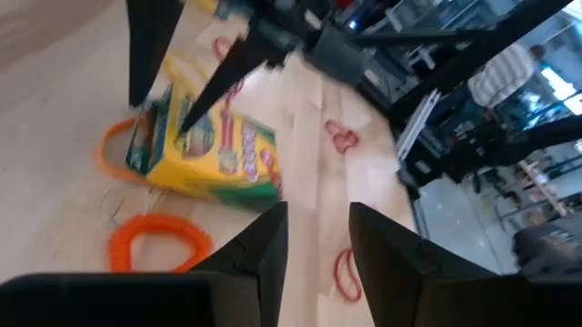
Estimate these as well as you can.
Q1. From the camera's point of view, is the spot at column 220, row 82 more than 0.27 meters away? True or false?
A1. False

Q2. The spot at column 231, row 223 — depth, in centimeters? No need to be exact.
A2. 22 centimeters

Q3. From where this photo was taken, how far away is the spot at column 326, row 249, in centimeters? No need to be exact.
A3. 27 centimeters

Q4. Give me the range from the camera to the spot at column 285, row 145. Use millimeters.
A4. 319 millimeters

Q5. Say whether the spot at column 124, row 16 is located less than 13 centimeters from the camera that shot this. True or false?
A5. False

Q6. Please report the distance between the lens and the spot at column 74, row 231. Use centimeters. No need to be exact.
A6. 15 centimeters

